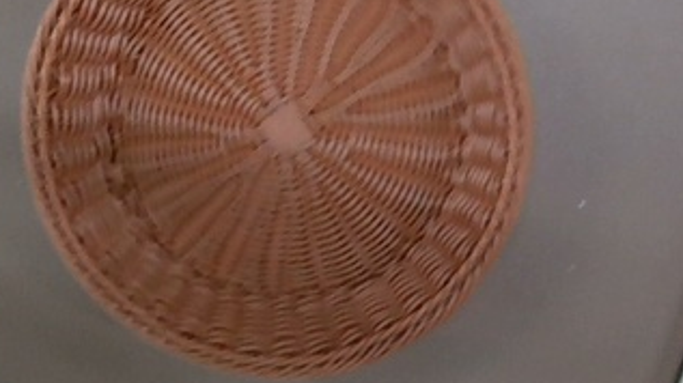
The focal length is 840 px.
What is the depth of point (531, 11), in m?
0.52
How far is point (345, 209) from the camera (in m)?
0.53
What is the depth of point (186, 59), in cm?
51.7
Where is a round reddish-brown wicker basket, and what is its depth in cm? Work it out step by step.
Location: (279, 119)
Edge pixels: (24, 123), (531, 123)
Apparent size = 531 - 24 = 507 px
True size ≈ 29.0 cm
Depth = focal length × true size / apparent size = 840 × 29.0 / 507 = 48.0 cm
